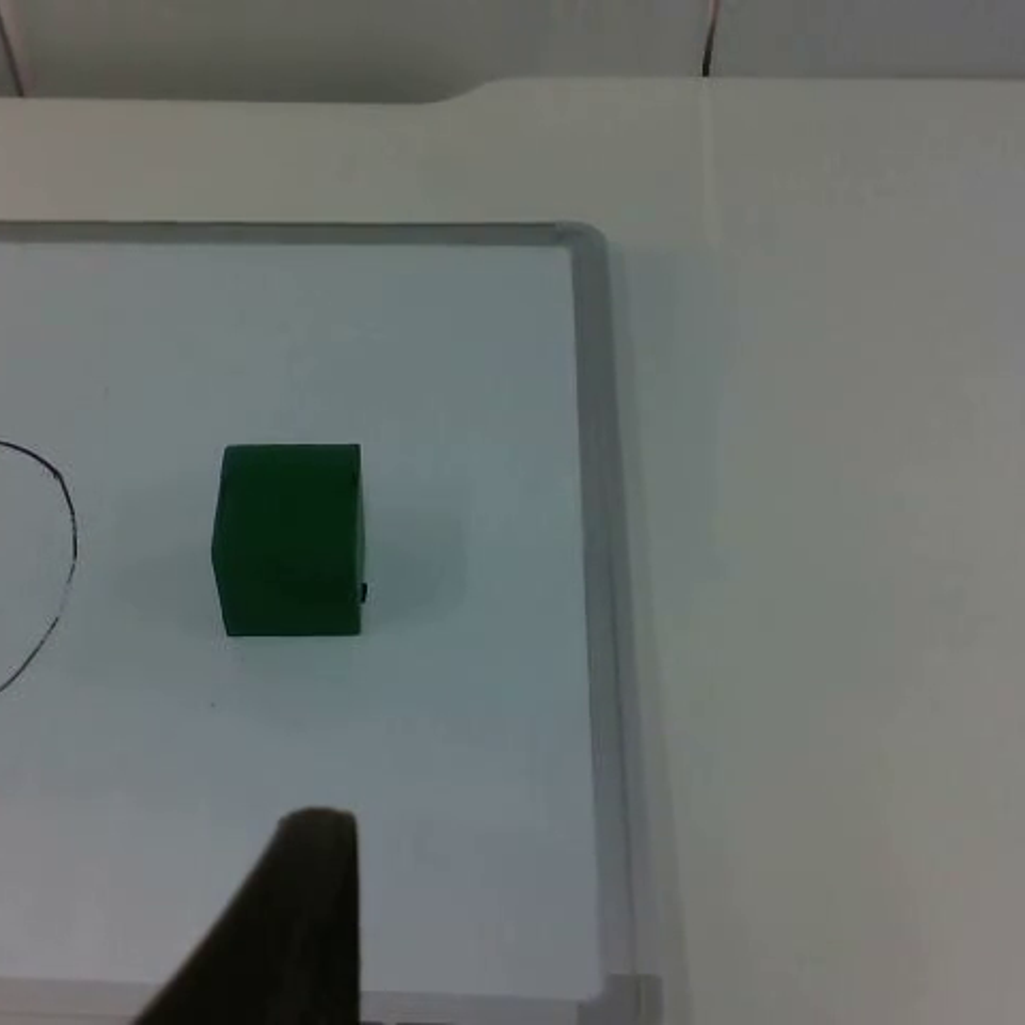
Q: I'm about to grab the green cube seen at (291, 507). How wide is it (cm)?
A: Best guess: 5.0 centimetres.
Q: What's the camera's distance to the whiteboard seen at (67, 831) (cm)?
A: Close to 42.5 centimetres.
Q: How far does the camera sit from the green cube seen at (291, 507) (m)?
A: It's 0.447 metres away.
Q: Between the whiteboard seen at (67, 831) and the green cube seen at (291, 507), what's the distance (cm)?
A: Looks like 12.9 centimetres.
